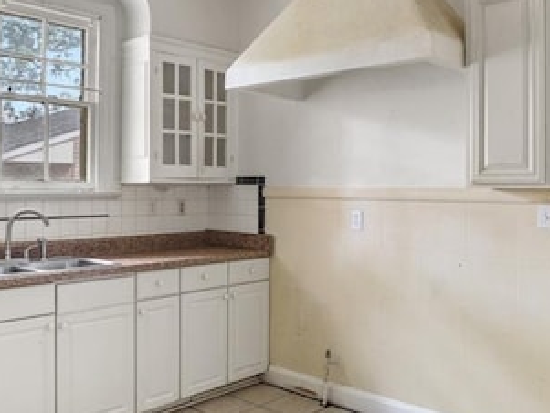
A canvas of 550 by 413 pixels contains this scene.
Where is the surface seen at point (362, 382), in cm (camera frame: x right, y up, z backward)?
(54, -109, -375)

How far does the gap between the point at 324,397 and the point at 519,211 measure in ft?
5.57

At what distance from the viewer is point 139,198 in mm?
4209

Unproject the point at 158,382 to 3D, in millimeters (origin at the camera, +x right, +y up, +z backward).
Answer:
(-688, -1036, -3555)

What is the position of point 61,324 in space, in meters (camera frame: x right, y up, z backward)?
(-1.10, -0.61, -3.10)

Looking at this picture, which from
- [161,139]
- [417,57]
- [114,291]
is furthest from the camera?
[161,139]

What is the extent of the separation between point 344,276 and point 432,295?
61cm

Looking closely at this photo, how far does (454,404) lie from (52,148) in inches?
111

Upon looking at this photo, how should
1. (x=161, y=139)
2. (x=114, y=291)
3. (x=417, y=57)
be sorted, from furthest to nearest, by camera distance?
(x=161, y=139) > (x=114, y=291) > (x=417, y=57)

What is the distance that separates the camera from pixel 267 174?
4.31 meters

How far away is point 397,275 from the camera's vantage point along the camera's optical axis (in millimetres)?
3608

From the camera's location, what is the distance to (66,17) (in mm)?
3810

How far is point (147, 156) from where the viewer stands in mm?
3899

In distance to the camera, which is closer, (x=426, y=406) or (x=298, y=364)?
(x=426, y=406)

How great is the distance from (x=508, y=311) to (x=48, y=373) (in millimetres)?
2380

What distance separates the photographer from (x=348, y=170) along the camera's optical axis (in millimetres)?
3859

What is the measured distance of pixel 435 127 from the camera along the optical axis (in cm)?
343

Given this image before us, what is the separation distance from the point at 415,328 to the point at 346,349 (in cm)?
52

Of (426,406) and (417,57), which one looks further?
(426,406)

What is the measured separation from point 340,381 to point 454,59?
82.1 inches

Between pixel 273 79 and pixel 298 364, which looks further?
pixel 298 364

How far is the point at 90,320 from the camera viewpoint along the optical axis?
10.6 feet

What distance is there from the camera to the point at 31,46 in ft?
12.0
